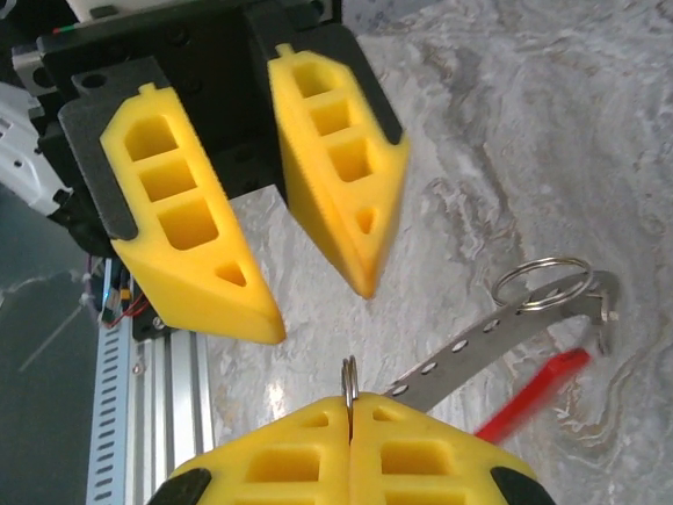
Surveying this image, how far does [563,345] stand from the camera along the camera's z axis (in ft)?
1.163

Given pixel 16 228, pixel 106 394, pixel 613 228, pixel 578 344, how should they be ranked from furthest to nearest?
pixel 16 228 > pixel 106 394 > pixel 613 228 > pixel 578 344

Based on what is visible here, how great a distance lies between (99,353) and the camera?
0.493 meters

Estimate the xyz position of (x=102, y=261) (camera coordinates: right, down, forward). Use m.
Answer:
(-0.285, 0.011, 0.556)

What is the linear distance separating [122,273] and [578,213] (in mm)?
494

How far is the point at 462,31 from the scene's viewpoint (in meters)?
0.580

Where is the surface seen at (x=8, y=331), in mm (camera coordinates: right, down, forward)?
(-398, 96, 553)

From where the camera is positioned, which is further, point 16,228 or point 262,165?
point 16,228

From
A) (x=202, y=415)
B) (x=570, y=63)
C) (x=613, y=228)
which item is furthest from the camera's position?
(x=570, y=63)

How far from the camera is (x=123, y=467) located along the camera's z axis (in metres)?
0.416

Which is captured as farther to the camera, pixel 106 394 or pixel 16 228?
pixel 16 228

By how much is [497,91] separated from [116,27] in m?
0.479

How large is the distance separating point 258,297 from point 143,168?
0.128 ft

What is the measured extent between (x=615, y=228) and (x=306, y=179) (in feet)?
1.215

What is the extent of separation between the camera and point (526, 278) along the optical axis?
15.38 inches

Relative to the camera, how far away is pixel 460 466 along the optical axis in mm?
64

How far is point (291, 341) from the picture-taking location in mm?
429

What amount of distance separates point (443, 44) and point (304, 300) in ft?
1.256

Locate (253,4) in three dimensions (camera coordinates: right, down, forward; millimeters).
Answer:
(-23, -69, 125)

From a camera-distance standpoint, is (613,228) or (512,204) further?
(512,204)

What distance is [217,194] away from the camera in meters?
0.101

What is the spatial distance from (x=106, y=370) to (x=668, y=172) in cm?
58.2

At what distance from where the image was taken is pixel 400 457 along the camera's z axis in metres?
0.072
